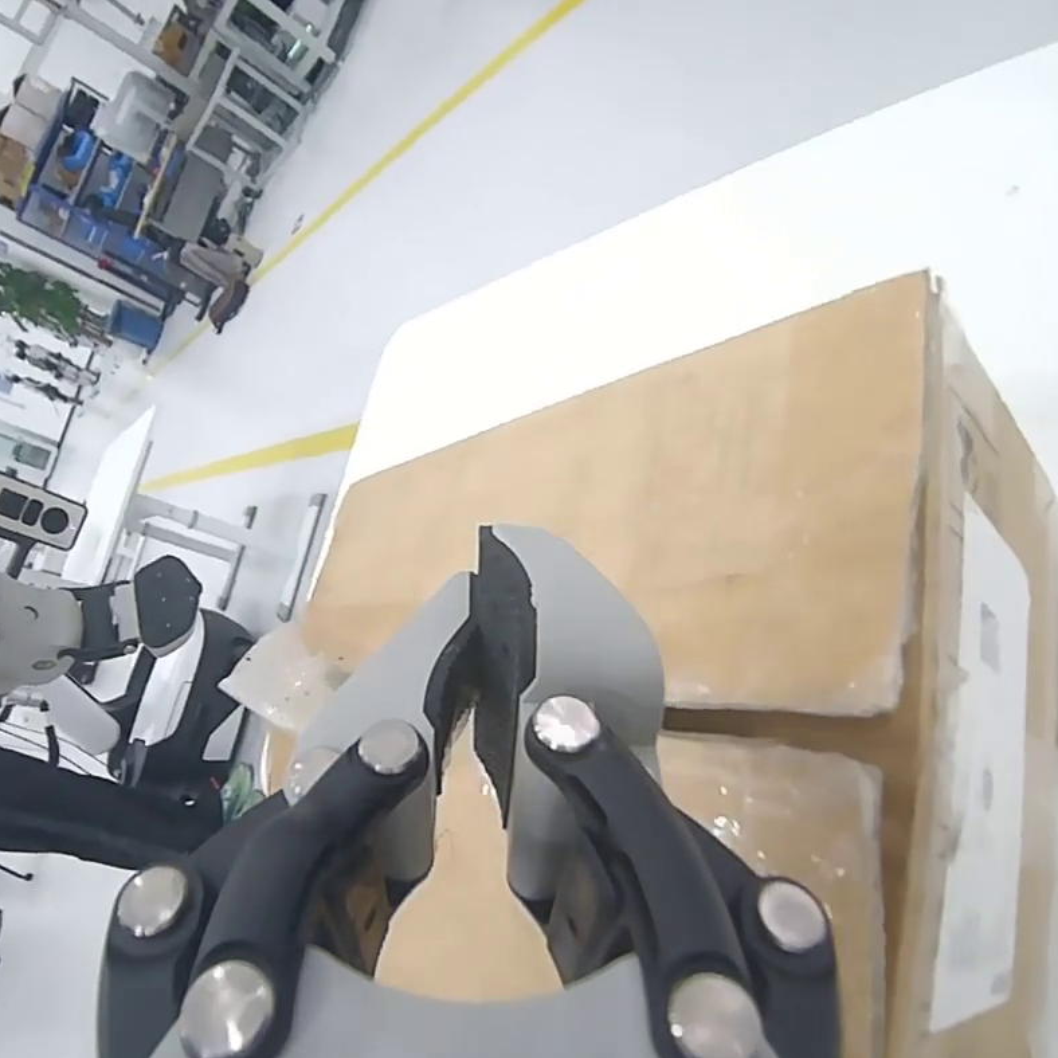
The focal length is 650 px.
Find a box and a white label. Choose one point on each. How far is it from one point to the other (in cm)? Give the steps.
Box: pixel (823, 510), depth: about 15.8 cm
White label: pixel (978, 909), depth: about 15.4 cm
Offset across the image: about 10.9 cm
Depth offset = 15.8 - 15.4 = 0.4 cm
Total distance = sqrt(offset across the image^2 + depth offset^2) = sqrt(10.9^2 + 0.4^2) = 10.9 cm
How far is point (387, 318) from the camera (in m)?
2.377
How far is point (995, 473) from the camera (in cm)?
18.2
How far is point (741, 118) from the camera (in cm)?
132.2
